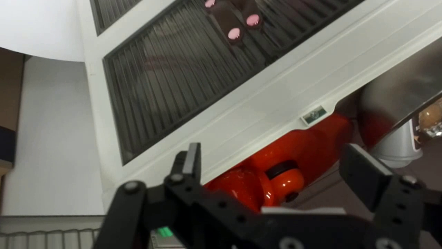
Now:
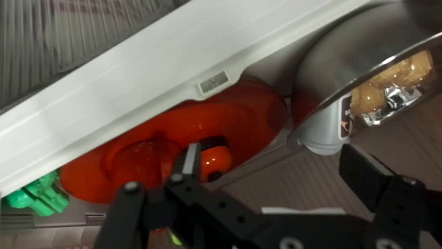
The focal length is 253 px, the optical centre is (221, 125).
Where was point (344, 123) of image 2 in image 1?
[416, 137]
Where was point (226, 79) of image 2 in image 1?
[325, 111]
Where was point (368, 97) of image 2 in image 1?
[427, 113]
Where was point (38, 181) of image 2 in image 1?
hidden
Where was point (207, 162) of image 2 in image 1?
[283, 184]
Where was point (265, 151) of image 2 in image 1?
[327, 173]
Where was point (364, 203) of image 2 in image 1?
on the gripper
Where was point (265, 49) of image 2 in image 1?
[351, 87]
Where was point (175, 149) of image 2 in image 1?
[260, 173]
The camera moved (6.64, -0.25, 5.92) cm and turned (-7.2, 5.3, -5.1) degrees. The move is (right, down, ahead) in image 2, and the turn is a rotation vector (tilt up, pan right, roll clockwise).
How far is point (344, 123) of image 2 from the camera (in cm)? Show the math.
Same point in image 1: (416, 137)
Lens distortion: small
Without the rotation = (416, 137) rotated by (7.2, -5.3, 5.1) degrees = (380, 121)
Disparity in x = 380 − 344 = 36 px
Pixels from centre = 380 − 221 = 159 px
Depth = (focal length × move right − pixels from centre × move ahead) / disparity = (253 × 6.64 − 159 × 5.92) / 36 = (1679.92 − 941.28) / 36 = 738.64 / 36 = 20.5 cm
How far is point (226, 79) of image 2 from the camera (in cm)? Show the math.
Same point in image 1: (325, 111)
Lens distortion: small
Without the rotation = (325, 111) rotated by (7.2, -5.3, 5.1) degrees = (302, 88)
Disparity in x = 302 − 226 = 76 px
Pixels from centre = 302 − 221 = 81 px
Depth = (focal length × move right − pixels from centre × move ahead) / disparity = (253 × 6.64 − 81 × 5.92) / 76 = (1679.92 − 479.52) / 76 = 1200.4 / 76 = 15.8 cm
